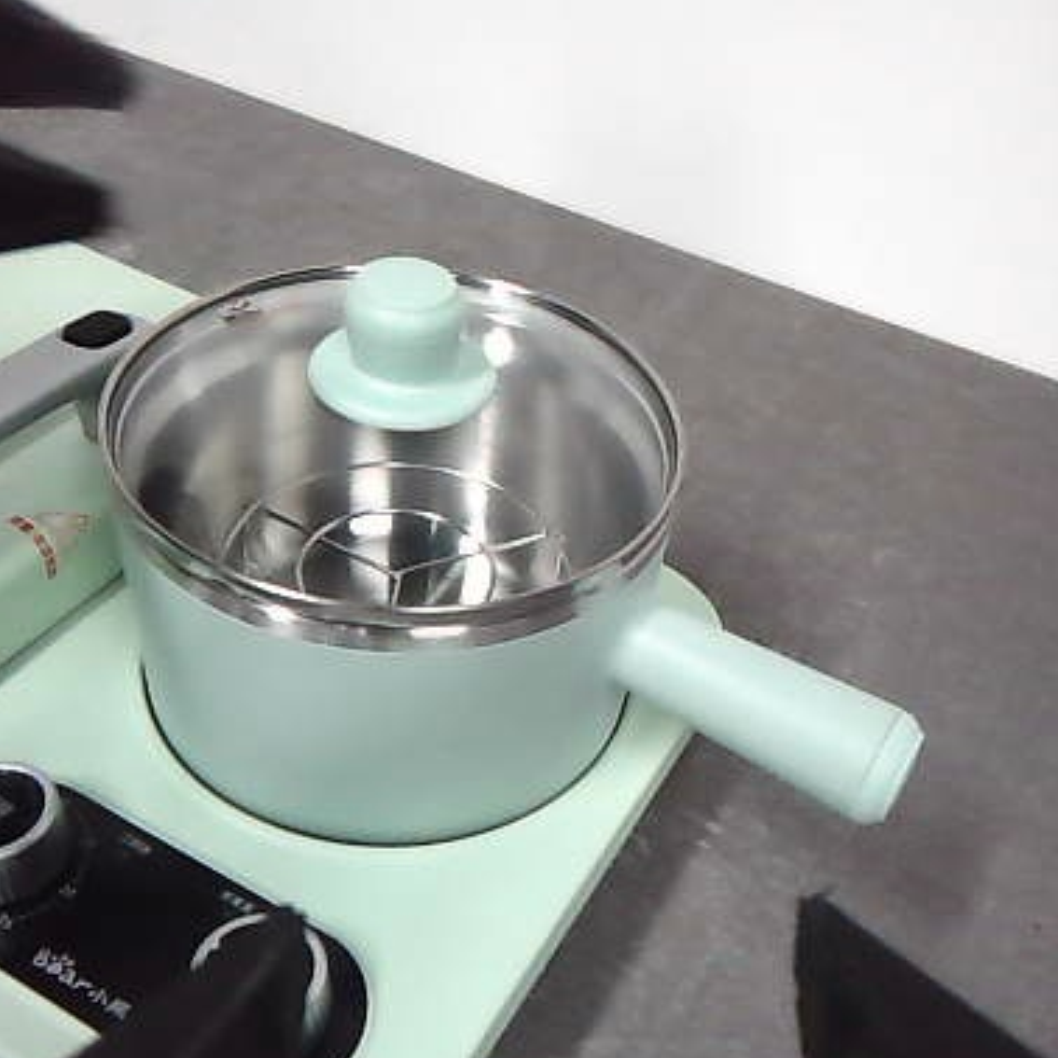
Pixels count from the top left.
**Please tell me the depth of the pot handle near (810, 729) as seen from the camera. I need it in inches. Reply in plain English.**
It's 12.6 in away.

**How wide should I open the fingers to get around the pot handle near (810, 729) (inches)? Reply in plain English.**
I'd say 1.1 in.

**What is the true length of the pot handle near (810, 729), not its size in pixels (inches)? Reply in plain English.**
It comes to about 3.2 in.

